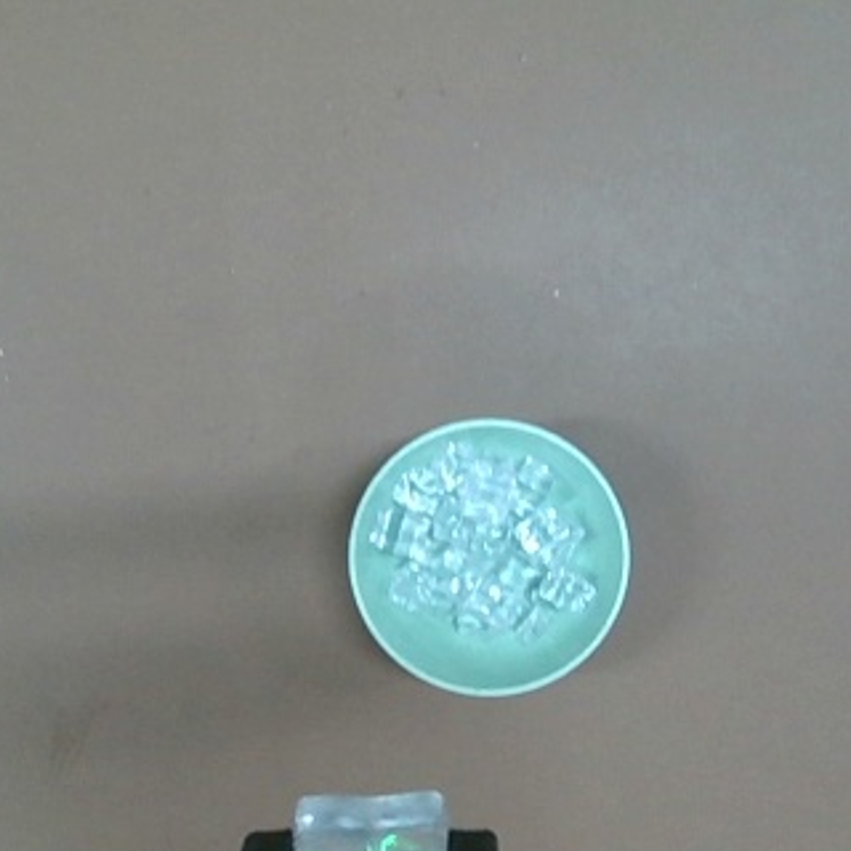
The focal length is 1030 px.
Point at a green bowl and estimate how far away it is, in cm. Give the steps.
Position in the image: (445, 655)
Endpoints: (349, 557), (628, 557)
Apparent size = 628 − 349 = 279 px
True size ≈ 13.5 cm
Depth = focal length × true size ÷ apparent size = 1030 × 13.5 ÷ 279 = 49.8 cm
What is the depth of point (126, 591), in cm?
56.0
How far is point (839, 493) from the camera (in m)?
0.53
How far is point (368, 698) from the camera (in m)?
0.56
